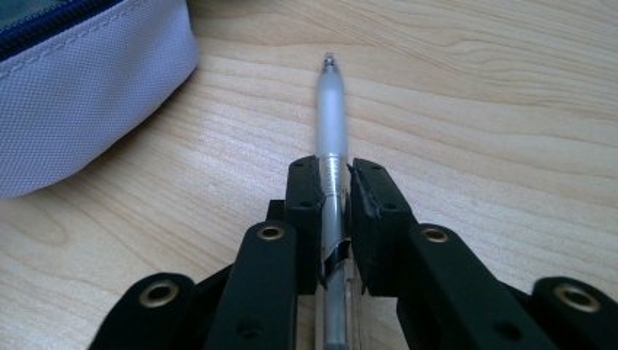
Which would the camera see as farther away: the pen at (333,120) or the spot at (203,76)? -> the spot at (203,76)
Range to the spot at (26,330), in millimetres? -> 92 millimetres
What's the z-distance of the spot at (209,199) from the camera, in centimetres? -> 11.3 centimetres
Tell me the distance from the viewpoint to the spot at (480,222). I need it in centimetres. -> 11.4 centimetres
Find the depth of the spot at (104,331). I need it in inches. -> 1.9 inches
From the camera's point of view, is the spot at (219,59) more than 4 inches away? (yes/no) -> yes
